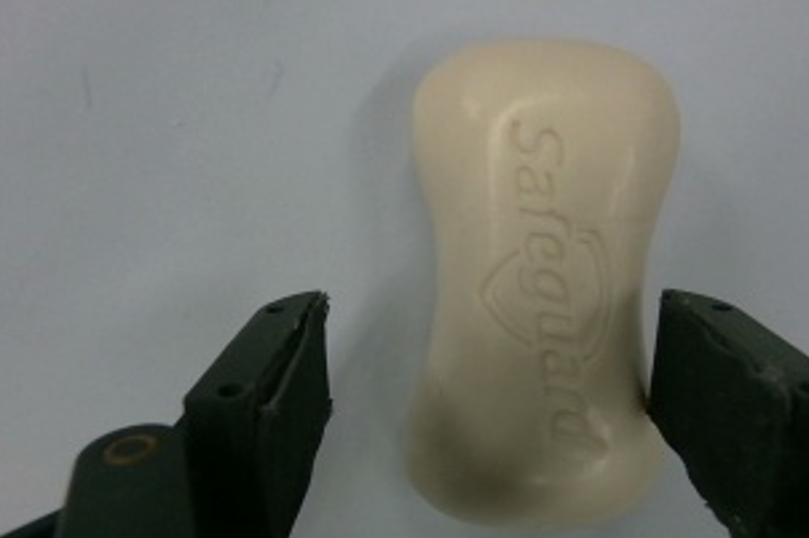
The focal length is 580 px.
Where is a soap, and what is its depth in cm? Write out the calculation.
Position in the image: (545, 113)
Opposite edges: (536, 526), (548, 42)
Size in pixels = √((548 − 536)² + (526 − 42)²) = 484 px
True size ≈ 9.0 cm
Distance from the camera = focal length × true size ÷ size in pixels = 580 × 9.0 ÷ 484 = 10.8 cm
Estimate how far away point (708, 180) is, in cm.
13.2
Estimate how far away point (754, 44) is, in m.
0.13
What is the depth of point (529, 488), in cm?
10.6
